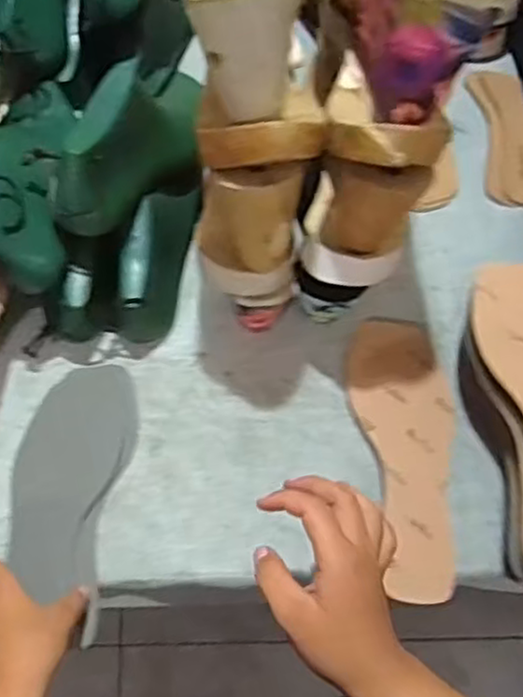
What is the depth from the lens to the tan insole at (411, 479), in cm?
61.0
